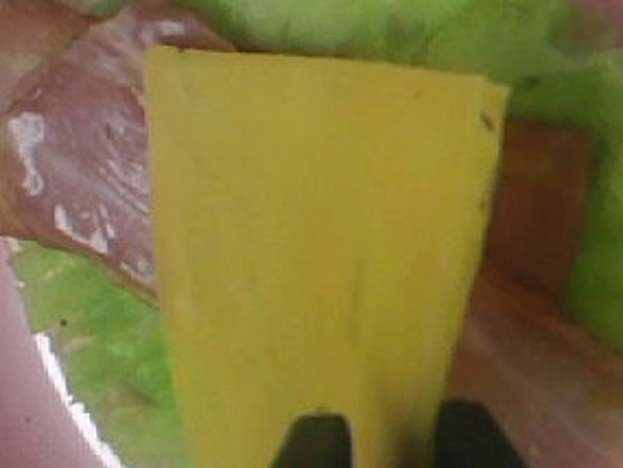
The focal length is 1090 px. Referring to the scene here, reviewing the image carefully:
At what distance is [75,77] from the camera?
185 millimetres

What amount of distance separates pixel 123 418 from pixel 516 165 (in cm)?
8.8

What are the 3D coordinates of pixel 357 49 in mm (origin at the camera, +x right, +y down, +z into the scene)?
(7, -29, 173)

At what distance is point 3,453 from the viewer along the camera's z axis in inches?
8.85

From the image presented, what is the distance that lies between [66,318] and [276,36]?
0.07 meters

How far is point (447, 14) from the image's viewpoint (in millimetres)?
168

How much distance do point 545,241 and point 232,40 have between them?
0.200 feet

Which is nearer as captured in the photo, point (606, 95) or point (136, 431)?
point (606, 95)

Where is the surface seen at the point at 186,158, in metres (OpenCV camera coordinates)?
(-0.018, -0.011, 0.161)

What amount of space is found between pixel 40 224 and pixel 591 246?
0.312 feet

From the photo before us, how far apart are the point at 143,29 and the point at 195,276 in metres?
0.04

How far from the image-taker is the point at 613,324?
166mm

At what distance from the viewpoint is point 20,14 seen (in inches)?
7.61

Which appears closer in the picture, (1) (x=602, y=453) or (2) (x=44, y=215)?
(1) (x=602, y=453)

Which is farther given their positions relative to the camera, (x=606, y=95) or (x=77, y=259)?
(x=77, y=259)

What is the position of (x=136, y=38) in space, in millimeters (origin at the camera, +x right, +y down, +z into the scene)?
(-29, -32, 181)

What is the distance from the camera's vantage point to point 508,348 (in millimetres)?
164

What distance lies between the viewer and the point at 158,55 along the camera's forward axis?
0.570ft

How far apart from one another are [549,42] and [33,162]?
0.09 m

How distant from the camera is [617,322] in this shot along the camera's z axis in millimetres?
166

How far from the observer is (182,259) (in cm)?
17.1
